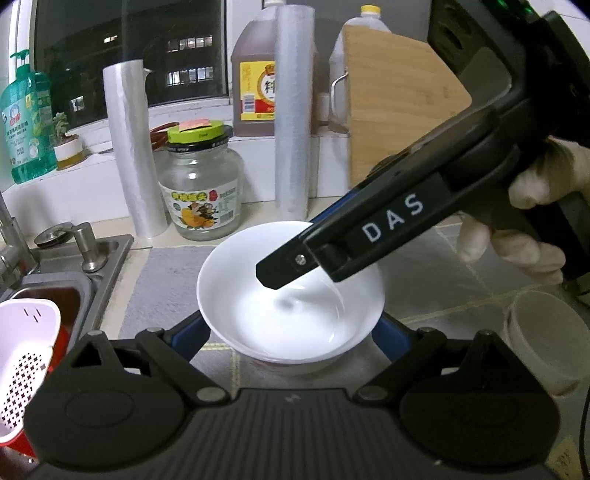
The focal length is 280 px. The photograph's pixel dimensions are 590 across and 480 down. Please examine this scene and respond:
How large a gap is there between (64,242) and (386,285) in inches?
19.43

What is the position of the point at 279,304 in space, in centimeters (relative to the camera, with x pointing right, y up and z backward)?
(-0.8, -3.9, -19.0)

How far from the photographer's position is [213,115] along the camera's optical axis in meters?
0.452

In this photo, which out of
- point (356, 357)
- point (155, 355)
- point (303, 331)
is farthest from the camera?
point (356, 357)

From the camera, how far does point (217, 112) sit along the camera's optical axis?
17.78 inches

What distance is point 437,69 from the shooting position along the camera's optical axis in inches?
12.97

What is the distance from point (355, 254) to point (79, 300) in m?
0.339

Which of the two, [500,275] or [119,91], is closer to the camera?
[119,91]

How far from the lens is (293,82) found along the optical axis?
28.2 centimetres

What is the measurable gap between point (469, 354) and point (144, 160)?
371 millimetres

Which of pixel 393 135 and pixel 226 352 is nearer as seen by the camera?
pixel 226 352

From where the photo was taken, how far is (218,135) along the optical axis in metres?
0.300

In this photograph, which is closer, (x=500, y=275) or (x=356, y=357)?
(x=356, y=357)

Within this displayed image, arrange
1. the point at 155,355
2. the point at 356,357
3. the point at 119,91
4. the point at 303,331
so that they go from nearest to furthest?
the point at 155,355
the point at 303,331
the point at 356,357
the point at 119,91

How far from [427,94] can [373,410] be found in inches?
17.40

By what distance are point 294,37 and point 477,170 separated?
292mm

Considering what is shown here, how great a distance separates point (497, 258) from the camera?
328 mm

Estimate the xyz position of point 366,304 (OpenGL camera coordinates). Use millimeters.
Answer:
(43, -32, -151)

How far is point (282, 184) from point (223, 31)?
1.056ft

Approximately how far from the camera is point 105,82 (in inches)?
9.18

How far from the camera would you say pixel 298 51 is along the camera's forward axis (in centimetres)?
26.1

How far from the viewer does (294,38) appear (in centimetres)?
25.0

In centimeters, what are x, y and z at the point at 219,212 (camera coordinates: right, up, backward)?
(-8.9, 4.3, -33.3)
